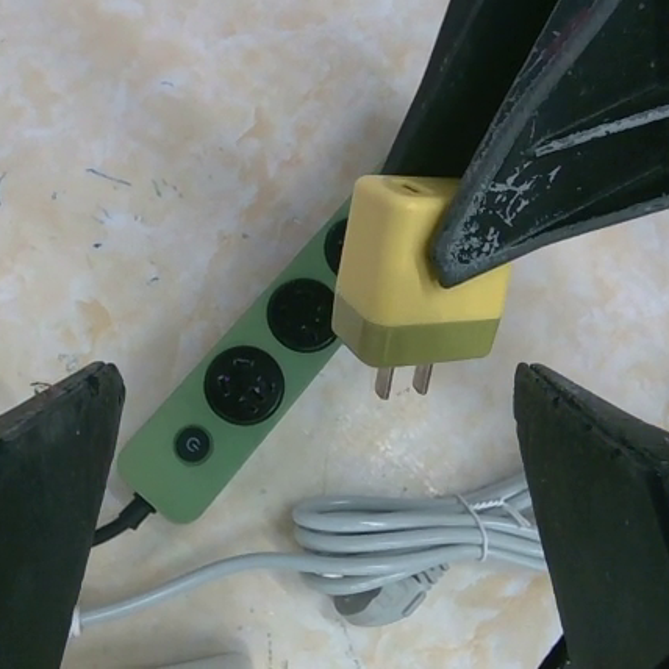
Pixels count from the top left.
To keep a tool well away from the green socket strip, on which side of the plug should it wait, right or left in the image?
Right
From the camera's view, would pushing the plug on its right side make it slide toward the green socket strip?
Yes
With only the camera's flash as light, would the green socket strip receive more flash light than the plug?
No
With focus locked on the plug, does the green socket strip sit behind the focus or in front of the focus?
Behind the focus
